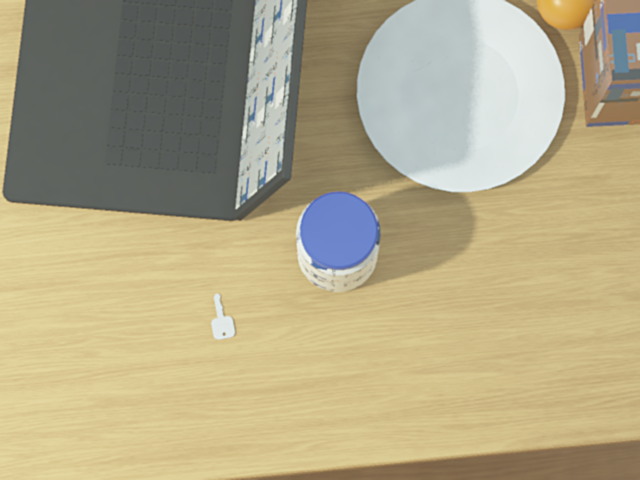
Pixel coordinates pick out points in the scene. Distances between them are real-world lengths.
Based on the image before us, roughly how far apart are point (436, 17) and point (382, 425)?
41.9cm

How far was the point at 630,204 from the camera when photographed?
189.9cm

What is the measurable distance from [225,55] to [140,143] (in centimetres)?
12.5

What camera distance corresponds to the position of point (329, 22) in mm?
1935

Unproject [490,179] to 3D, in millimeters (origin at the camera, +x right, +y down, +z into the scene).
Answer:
(171, -61, 1886)

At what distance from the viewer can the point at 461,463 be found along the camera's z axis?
271.8 centimetres

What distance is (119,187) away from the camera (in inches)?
74.39

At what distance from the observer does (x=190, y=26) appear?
6.303 feet

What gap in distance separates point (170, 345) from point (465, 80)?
40.2cm

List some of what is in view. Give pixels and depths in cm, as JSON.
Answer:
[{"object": "plate", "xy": [460, 92], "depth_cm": 191.6}, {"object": "key", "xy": [222, 322], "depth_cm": 187.3}]

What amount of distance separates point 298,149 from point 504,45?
0.24 metres

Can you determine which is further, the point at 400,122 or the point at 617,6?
the point at 400,122

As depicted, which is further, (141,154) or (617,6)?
(141,154)

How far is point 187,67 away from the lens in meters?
1.91

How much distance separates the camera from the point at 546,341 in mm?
1873

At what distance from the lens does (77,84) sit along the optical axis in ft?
6.26

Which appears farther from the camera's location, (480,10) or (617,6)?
(480,10)

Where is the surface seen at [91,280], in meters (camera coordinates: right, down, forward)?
(-0.229, 0.041, 1.884)
